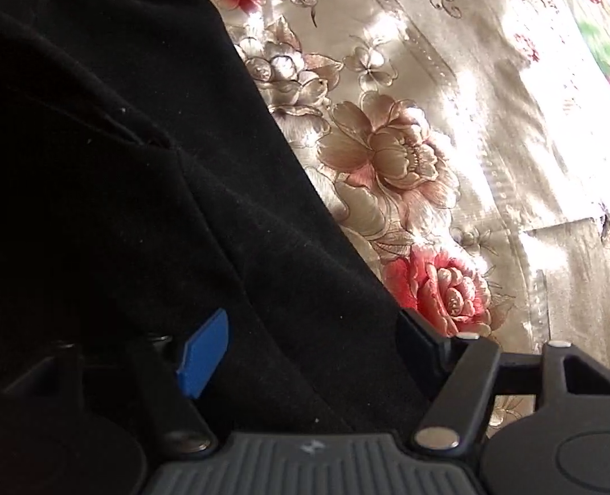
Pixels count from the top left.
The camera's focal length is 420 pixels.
the surface at [552, 304] or the surface at [36, 369] nearer to camera
The surface at [36, 369].
Measure the straight-line distance from the surface at [607, 252] to the surface at [552, 304]. Roughly is fine.
12 centimeters.
Which is nearer to the camera, would you say: the surface at [303, 89] or the surface at [544, 392]?
The surface at [544, 392].
Quick one: depth of the surface at [588, 416]? Roughly is fine.
6 centimeters.
How far away does the surface at [337, 156] sit from the point where this was shot? Roughly is fine.
28 centimeters.
quick q: the surface at [607, 252] under 20 centimeters from the cam? Reply YES or NO.
NO.
Find the distance between the surface at [544, 392] and the surface at [303, 89]. Roughly is fine.
26 centimeters.
